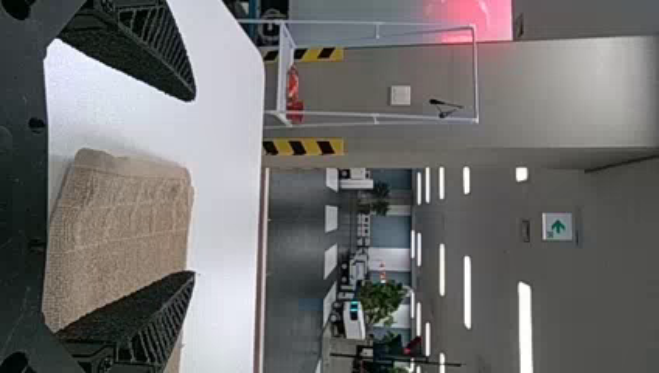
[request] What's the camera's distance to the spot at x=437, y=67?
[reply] approx. 83.3 inches
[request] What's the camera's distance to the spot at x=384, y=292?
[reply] approx. 353.9 inches
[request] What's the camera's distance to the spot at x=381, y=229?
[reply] approx. 456.5 inches
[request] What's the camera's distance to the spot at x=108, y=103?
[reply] approx. 11.2 inches
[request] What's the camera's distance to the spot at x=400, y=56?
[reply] approx. 85.1 inches
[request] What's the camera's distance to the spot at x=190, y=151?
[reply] approx. 16.0 inches
